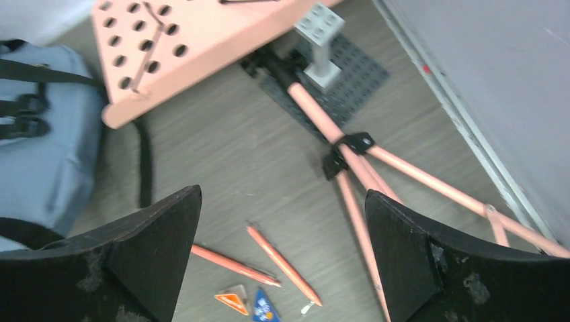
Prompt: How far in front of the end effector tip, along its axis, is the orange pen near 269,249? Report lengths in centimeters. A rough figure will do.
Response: Roughly 7 cm

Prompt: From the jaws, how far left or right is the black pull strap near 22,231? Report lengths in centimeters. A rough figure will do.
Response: Left: 33 cm

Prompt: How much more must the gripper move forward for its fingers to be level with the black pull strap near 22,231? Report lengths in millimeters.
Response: Roughly 79 mm

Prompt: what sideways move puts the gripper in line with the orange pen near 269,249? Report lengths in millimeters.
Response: Left: 19 mm

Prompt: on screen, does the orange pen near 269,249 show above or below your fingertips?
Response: Below

